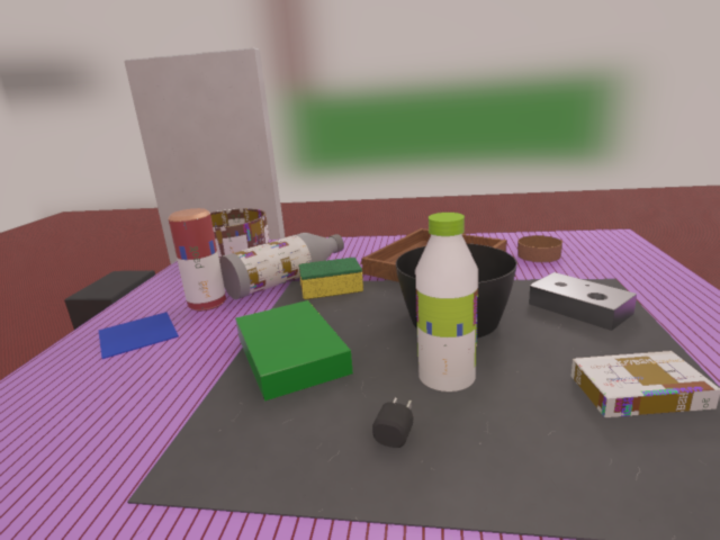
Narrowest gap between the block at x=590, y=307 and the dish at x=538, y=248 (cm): 11.2 centimetres
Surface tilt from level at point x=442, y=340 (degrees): 90 degrees
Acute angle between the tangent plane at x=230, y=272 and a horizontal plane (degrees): 89 degrees
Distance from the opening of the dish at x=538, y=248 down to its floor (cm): 2.2 centimetres
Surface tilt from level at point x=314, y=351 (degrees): 0 degrees
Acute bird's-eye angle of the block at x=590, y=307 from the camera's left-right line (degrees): 51 degrees
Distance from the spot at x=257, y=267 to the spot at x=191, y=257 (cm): 8.9 centimetres
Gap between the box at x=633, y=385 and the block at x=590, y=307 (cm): 7.7 centimetres
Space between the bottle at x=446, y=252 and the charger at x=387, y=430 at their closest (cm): 4.4 centimetres
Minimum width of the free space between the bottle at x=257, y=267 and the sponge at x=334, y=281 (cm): 1.0 centimetres
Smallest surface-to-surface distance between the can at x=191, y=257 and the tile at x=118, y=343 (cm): 2.7 centimetres
